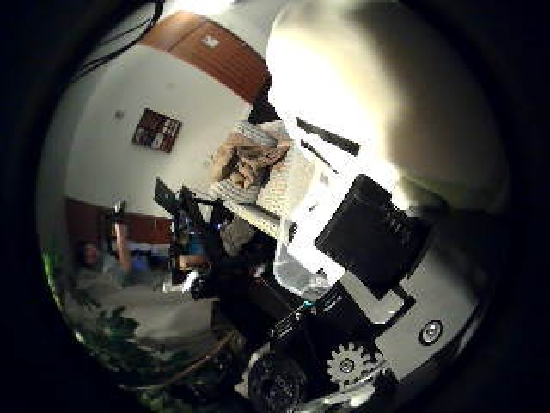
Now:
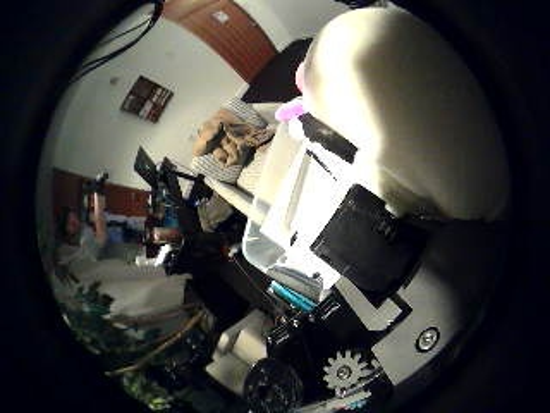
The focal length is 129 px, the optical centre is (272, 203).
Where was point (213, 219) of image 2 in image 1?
[237, 241]
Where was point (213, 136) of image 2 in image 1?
[228, 161]
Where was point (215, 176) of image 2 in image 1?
[234, 199]
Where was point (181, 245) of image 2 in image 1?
[208, 270]
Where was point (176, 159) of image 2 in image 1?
[194, 187]
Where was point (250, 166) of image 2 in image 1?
[266, 185]
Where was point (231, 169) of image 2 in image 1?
[249, 191]
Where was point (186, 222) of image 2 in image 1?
[210, 247]
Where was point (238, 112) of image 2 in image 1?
[248, 135]
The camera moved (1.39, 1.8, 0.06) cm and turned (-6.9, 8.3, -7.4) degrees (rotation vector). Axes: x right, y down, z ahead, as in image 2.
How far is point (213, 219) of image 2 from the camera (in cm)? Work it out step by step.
Match in image 1: (237, 241)
Lens distortion: small
Without the rotation = (237, 241) rotated by (6.9, -8.3, 7.4) degrees = (213, 220)
Shift in y = 220 - 219 = 1 px, too small to triangulate
Depth by eye ≈ 123.8 cm
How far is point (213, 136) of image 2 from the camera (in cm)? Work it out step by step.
Match in image 1: (228, 161)
Lens distortion: too large to triangulate
Depth by eye ≈ 73.2 cm
